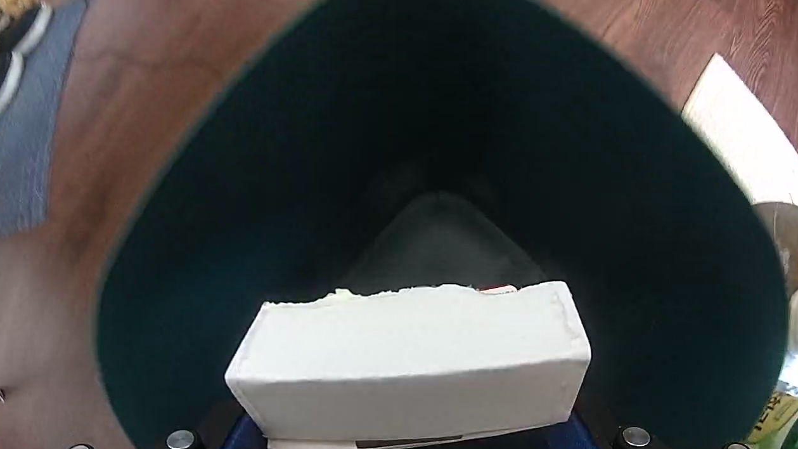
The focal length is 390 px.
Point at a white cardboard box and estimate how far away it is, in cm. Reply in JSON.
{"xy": [408, 359], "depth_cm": 7.3}
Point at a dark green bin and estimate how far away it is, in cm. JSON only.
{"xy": [186, 182], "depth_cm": 11.9}
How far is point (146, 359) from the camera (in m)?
0.131
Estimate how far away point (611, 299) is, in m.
0.250
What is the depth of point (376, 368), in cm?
7.3
